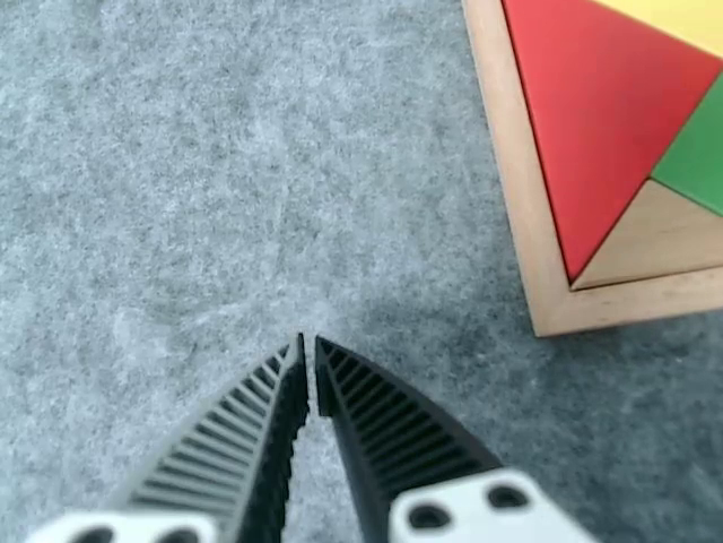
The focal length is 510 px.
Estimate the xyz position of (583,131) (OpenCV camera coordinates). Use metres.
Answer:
(0.057, -0.037, 0.131)

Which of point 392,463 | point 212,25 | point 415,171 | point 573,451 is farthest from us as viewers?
point 212,25

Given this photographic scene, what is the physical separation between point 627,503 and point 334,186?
0.113m

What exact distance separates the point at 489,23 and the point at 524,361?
0.094 metres

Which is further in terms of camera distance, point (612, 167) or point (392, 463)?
point (612, 167)

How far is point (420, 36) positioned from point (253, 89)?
56mm

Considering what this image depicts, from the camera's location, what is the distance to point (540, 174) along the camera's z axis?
0.132m

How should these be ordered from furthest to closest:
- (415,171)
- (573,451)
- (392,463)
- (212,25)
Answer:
1. (212,25)
2. (415,171)
3. (573,451)
4. (392,463)

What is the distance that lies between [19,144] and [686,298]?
8.70 inches

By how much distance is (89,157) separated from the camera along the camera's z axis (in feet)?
0.591

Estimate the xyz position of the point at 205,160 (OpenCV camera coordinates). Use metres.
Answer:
(-0.051, -0.038, 0.168)

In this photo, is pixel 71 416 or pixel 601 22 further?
pixel 71 416

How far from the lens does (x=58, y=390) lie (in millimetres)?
167

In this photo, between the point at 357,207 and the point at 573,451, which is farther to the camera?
the point at 357,207

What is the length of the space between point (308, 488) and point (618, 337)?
90 mm

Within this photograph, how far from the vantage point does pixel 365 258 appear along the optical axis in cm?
14.8

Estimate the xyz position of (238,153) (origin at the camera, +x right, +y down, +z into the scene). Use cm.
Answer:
(-3.9, -3.9, 16.5)

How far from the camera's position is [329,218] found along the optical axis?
15.3cm

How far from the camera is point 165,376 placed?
0.158 m

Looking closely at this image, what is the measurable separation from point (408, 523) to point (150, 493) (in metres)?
0.041

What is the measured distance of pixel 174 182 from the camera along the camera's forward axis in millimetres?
169

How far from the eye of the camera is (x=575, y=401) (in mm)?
128

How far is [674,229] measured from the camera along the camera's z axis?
12.2 cm
